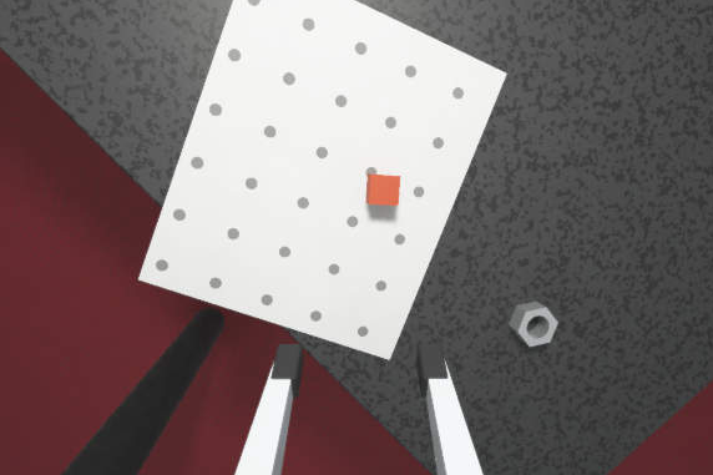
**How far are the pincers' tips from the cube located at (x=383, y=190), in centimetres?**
23.7 centimetres

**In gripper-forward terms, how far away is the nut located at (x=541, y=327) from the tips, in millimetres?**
214 millimetres

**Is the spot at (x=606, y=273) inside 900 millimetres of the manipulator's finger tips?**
Yes

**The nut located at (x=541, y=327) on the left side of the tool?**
No

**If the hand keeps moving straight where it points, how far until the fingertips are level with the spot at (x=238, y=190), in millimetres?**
244 millimetres

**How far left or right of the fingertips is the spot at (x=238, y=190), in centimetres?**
Left: 11.4 centimetres

